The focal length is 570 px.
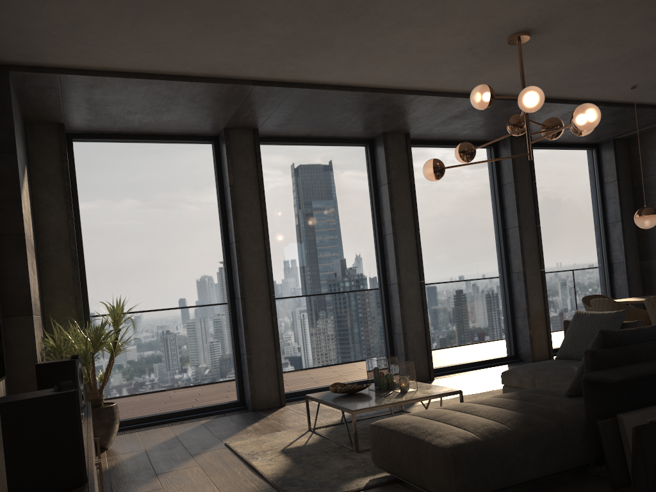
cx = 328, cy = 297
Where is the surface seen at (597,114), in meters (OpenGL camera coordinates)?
(1.84, 1.25, -3.86)

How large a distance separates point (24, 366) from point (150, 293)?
1.89m

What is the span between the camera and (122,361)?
5.76 meters

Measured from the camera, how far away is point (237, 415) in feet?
19.2

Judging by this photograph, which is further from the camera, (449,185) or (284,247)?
(449,185)

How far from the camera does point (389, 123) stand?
6.41m

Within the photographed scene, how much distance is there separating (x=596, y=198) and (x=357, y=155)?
13.1ft

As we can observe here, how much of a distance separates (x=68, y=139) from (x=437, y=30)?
367cm

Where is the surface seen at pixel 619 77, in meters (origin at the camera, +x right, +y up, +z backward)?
(2.97, 2.25, -5.76)

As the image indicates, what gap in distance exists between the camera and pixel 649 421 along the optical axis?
9.01ft

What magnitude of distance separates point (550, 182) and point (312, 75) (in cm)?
461

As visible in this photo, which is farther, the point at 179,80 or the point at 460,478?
the point at 179,80

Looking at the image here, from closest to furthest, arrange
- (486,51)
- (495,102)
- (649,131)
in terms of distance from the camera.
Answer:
(486,51) → (495,102) → (649,131)

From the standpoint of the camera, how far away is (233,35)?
4.06 metres

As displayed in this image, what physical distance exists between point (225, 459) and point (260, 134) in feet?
12.1

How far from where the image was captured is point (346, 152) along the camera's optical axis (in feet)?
22.5

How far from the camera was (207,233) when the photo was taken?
6156 millimetres

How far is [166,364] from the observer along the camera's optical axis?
19.5ft

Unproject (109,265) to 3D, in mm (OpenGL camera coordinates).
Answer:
(-2217, 329, -5751)

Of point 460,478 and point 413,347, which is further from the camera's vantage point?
point 413,347

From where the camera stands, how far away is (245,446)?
4.42 metres

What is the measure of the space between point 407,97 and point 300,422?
331 centimetres

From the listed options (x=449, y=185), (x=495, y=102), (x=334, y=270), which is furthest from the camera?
(x=449, y=185)
